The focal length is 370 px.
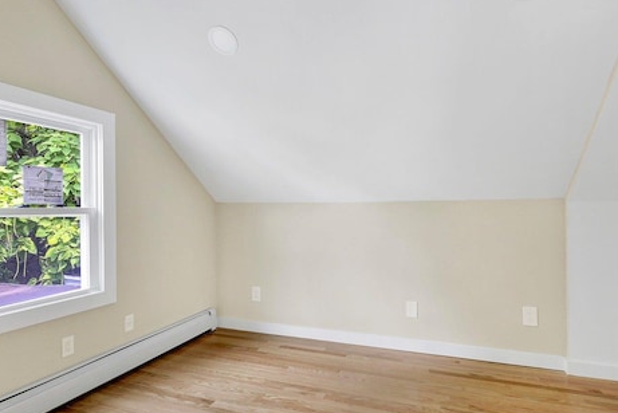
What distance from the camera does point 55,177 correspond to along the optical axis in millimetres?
2342

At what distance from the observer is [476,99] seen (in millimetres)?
2088

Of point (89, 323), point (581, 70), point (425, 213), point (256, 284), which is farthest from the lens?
point (256, 284)

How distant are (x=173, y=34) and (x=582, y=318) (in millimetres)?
3197

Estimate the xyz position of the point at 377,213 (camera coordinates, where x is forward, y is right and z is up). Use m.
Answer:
(3.04, 0.57, -0.06)

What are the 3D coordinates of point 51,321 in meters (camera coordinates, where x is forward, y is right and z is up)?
(2.21, -1.50, -0.67)

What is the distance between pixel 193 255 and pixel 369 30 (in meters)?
2.42

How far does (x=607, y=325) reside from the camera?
2360 mm

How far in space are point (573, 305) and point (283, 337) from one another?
228cm

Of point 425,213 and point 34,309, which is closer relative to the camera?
point 34,309

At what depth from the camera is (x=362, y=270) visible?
122 inches

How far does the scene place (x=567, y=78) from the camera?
1.89 metres

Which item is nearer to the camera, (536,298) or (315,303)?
(536,298)

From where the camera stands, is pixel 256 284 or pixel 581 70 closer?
pixel 581 70

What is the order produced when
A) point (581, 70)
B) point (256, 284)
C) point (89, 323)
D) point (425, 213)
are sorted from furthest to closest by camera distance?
point (256, 284) → point (425, 213) → point (89, 323) → point (581, 70)

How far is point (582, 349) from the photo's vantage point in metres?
2.42

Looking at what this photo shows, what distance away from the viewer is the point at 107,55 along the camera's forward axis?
2525 mm

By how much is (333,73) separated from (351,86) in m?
0.14

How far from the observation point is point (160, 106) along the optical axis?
2.77 m

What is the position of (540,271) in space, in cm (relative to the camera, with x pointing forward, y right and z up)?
(258, 167, -47)

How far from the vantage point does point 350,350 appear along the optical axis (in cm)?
299

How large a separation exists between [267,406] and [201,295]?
1543 millimetres

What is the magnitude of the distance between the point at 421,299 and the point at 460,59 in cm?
181
